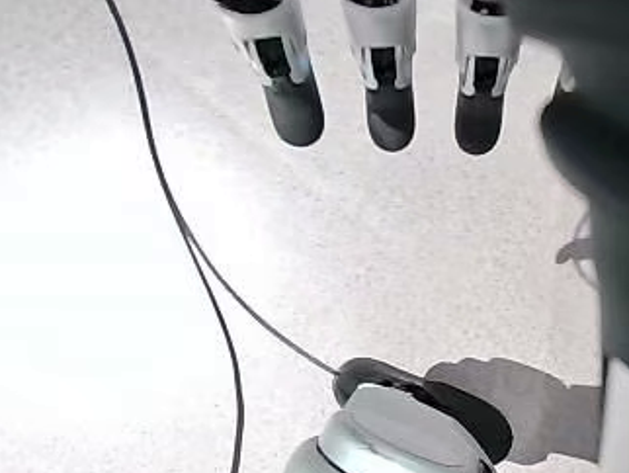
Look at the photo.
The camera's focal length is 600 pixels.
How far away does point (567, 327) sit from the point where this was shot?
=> 61.7 cm
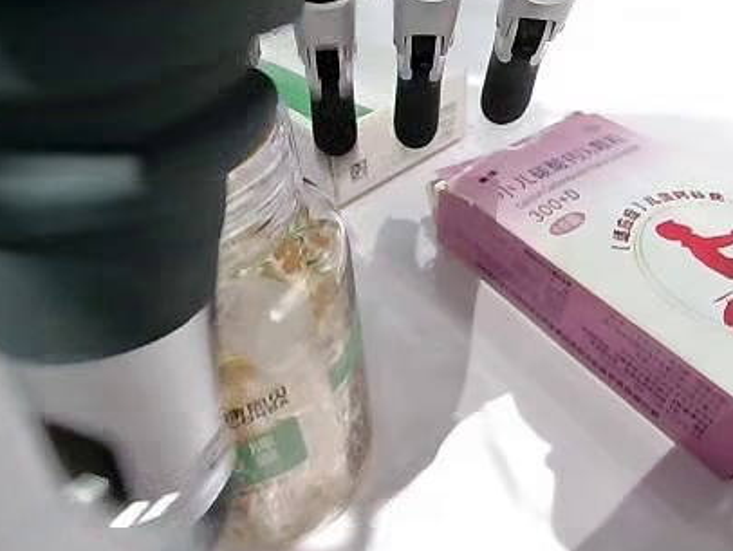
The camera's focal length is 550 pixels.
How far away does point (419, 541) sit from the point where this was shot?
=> 15.0 cm
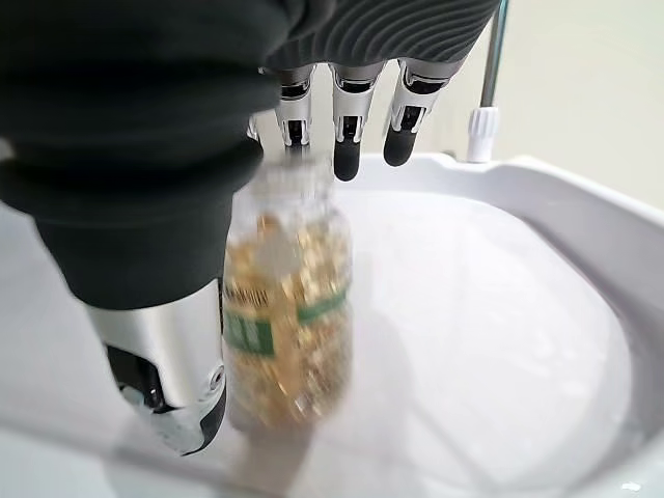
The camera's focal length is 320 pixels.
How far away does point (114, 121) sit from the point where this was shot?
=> 4.2 cm
